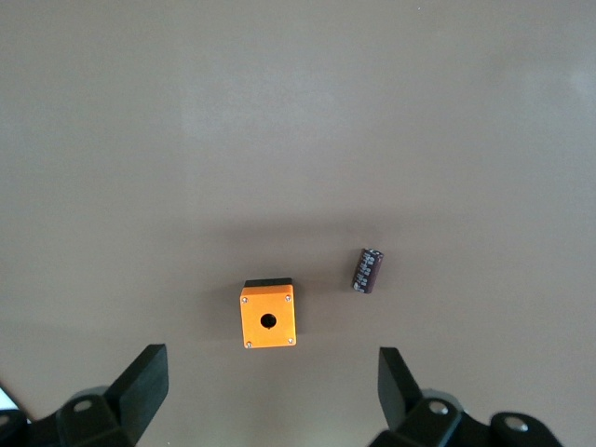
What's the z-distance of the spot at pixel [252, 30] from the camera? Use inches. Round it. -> 19in
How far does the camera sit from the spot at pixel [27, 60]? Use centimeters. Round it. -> 47cm
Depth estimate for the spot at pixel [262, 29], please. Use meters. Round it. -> 0.48m
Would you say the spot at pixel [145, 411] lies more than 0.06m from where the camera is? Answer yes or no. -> Yes
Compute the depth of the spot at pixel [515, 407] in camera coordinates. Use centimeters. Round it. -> 60cm
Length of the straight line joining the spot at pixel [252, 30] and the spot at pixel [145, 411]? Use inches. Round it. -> 19in
